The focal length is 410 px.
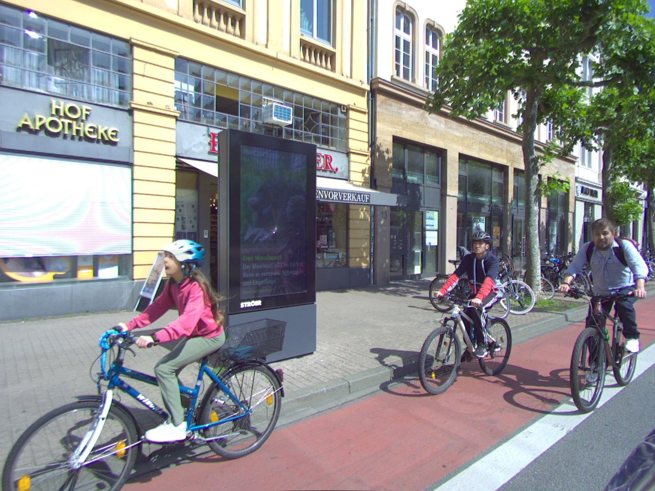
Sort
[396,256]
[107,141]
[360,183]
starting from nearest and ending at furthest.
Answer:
[107,141] → [360,183] → [396,256]

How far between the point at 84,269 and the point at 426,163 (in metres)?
10.8

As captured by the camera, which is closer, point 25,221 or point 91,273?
point 25,221

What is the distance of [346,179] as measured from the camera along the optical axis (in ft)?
39.1

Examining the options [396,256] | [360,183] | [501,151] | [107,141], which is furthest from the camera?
[501,151]

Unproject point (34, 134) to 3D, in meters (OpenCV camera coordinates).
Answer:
(-4.99, -1.83, 6.93)

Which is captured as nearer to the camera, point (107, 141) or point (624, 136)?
point (107, 141)

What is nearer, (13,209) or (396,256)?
(13,209)

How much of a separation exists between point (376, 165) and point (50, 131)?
814cm

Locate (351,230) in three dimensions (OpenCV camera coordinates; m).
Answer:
(0.69, -0.43, 11.82)

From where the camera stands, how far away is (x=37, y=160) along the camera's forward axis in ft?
23.0

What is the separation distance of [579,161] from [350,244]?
19339 millimetres

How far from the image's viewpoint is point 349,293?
34.2 feet

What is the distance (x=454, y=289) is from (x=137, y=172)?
6433mm

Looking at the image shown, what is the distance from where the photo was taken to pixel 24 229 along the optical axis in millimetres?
6926

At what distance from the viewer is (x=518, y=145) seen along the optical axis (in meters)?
18.4

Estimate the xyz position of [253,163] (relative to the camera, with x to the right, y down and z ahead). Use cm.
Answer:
(-84, -91, 463)

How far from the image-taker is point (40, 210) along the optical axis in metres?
7.06

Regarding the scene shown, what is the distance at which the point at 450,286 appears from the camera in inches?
181

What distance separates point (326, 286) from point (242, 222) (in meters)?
6.84

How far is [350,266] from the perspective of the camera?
11.8 m

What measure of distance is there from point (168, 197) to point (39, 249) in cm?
238

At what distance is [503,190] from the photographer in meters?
18.1
